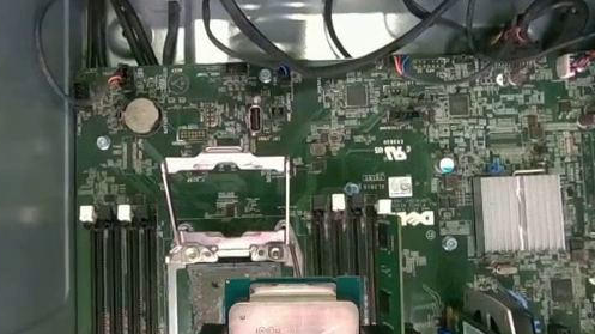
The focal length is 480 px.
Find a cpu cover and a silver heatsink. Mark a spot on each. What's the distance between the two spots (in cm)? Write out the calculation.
Cpu cover: at (224, 190), depth ≈ 27.0 cm
Silver heatsink: at (523, 213), depth ≈ 25.6 cm
Offset in the image plane ≈ 16.4 cm
Depth offset = 27.0 − 25.6 = 1.4 cm
Total distance = √(offset in the image plane² + depth offset²) = √(16.4² + 1.4²) = 16.5 cm
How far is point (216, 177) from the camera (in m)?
0.270
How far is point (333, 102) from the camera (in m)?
0.273
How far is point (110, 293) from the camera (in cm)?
26.5
